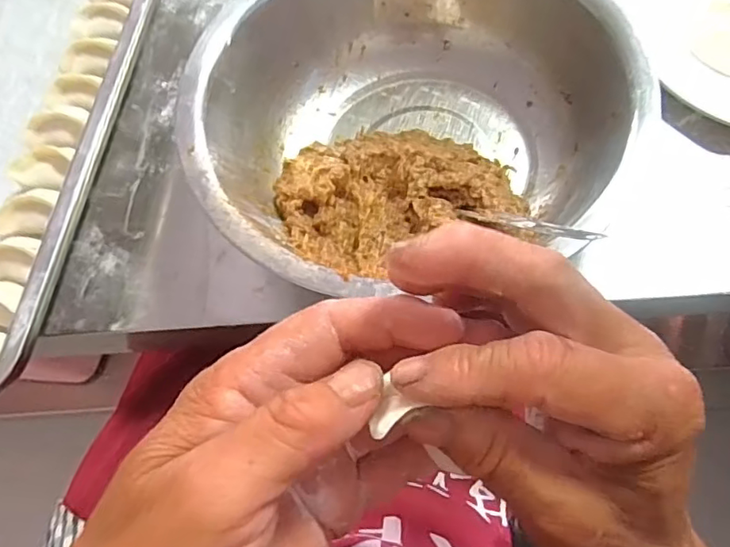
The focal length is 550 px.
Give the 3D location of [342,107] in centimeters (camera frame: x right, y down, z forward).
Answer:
(-1.5, -13.0, 43.7)

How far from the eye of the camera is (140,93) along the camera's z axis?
47.8cm

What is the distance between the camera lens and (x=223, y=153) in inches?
14.12

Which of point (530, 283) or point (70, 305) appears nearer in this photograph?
point (530, 283)

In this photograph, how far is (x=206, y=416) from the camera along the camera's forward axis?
154mm

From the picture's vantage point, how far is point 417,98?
1.420 ft

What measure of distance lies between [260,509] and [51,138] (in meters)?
0.400

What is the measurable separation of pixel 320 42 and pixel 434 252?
0.325m

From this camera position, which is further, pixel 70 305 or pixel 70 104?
pixel 70 104

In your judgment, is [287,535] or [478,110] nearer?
[287,535]

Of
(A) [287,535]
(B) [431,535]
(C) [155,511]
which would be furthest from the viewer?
(B) [431,535]

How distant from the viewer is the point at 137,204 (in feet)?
1.429

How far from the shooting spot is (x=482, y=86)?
16.76 inches

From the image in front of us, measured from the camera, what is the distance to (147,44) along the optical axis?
0.495m

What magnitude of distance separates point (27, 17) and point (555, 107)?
45.8 centimetres

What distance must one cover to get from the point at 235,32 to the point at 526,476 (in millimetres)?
339

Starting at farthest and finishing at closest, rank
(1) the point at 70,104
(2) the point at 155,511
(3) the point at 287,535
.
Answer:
(1) the point at 70,104, (3) the point at 287,535, (2) the point at 155,511

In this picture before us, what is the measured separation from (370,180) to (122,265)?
0.183m

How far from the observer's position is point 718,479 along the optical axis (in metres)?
0.933

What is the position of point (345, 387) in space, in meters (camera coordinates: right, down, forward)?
(-0.004, 0.032, 0.159)

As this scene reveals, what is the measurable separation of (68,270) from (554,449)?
1.219ft

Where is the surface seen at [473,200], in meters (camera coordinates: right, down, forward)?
(0.073, -0.048, 0.356)

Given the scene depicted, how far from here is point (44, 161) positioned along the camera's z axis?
437mm
